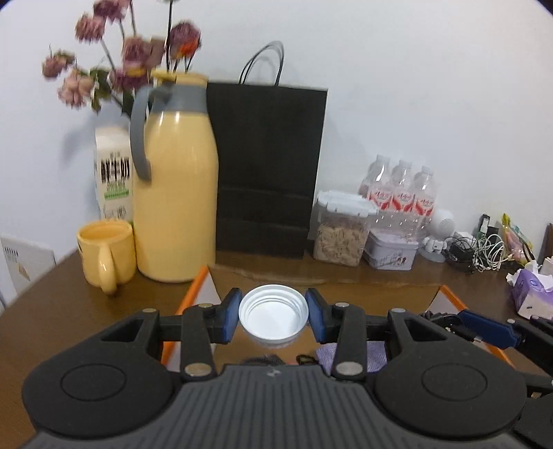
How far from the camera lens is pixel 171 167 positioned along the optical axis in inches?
12.57

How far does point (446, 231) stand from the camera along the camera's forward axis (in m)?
0.552

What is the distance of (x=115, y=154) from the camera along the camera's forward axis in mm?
389

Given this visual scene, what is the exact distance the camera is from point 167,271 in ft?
1.202

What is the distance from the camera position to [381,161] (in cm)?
53.3

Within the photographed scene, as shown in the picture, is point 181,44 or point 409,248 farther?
point 409,248

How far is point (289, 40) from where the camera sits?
18.33 inches

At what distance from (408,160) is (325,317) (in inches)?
23.02

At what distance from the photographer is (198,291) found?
0.831 feet

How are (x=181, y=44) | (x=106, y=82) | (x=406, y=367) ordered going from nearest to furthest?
(x=406, y=367) → (x=181, y=44) → (x=106, y=82)

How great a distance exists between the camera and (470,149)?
53.6 cm

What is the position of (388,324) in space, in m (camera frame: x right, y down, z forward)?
(0.048, 0.039, 0.096)

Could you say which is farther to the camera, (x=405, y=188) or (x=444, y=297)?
(x=405, y=188)

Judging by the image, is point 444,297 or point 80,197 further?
point 80,197

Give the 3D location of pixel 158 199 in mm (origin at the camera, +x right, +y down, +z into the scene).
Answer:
(-160, -43, 330)

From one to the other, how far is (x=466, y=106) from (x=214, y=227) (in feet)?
2.318

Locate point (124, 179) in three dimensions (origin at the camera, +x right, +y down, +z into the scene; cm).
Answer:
(-28.1, -9.7, 41.8)

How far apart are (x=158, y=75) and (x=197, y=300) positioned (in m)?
0.285

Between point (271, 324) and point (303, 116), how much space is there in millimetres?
394

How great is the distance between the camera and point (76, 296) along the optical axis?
0.945 ft

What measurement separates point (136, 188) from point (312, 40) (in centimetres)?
48.7

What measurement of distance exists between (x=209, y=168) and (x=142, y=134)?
0.385ft

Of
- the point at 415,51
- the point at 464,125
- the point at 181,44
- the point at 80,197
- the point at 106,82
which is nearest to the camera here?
the point at 181,44
